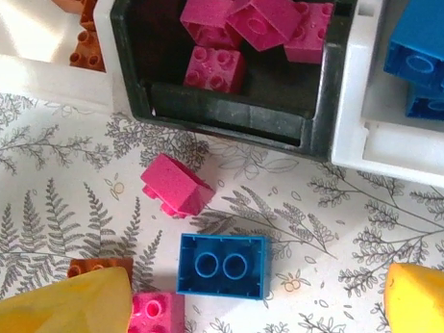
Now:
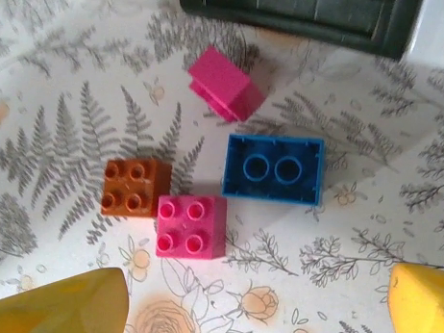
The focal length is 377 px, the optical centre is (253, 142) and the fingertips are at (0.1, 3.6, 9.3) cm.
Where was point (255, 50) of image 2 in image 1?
[205, 145]
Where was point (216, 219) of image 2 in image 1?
[173, 315]
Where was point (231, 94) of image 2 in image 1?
[181, 198]
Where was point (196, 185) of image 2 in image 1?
[156, 276]
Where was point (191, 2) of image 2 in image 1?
[142, 112]
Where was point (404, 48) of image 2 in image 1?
[327, 155]
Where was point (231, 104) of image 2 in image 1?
[180, 207]
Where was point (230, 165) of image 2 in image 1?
[183, 263]
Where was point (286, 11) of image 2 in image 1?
[225, 120]
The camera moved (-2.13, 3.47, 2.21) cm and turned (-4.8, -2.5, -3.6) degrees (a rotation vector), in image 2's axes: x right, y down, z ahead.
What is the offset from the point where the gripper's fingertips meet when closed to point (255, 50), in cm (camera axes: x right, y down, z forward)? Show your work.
Same point in image 1: (205, 145)
Lens distortion: small
Without the rotation = (205, 145) rotated by (4.8, 2.5, 3.6) degrees = (222, 111)
Shift in y = 111 - 50 = 61 px
Pixels from centre = 111 - 142 = -31 px
Depth = (focal length * move down - pixels from centre * move ahead) / shift = (377 * 3.47 - (-31) * 2.21) / 61 = (1308.19 - (-68.51)) / 61 = 1376.7 / 61 = 22.6 cm
Right of the camera = (x - centre x) * depth / focal length = (255 - 253) * 22.6 / 377 = 0.1 cm
Down from the camera = (y - centre y) * depth / focal length = (50 - 142) * 22.6 / 377 = -5.5 cm
Offset = (right, down, depth) - fingertips = (0.1, -5.5, 22.6) - (0.1, 3.6, 9.3) = (0.0, -9.1, 13.3) cm
Between the fingers? no
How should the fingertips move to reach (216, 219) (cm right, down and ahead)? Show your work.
Same point in image 1: (173, 315)
Lens distortion: small
Without the rotation = (173, 315) rotated by (4.8, 2.5, 3.6) degrees = (183, 272)
Shift in y = 272 - 219 = 53 px
Pixels from centre = 272 - 142 = 130 px
Depth = (focal length * move down - pixels from centre * move ahead) / shift = (377 * 3.47 - 130 * 2.21) / 53 = (1308.19 - 287.3) / 53 = 1020.89 / 53 = 19.3 cm
Right of the camera = (x - centre x) * depth / focal length = (216 - 253) * 19.3 / 377 = -1.9 cm
Down from the camera = (y - centre y) * depth / focal length = (219 - 142) * 19.3 / 377 = 3.9 cm
Offset = (right, down, depth) - fingertips = (-1.9, 3.9, 19.3) - (0.1, 3.6, 9.3) = (-2.0, 0.3, 10.0) cm
Between the fingers? no
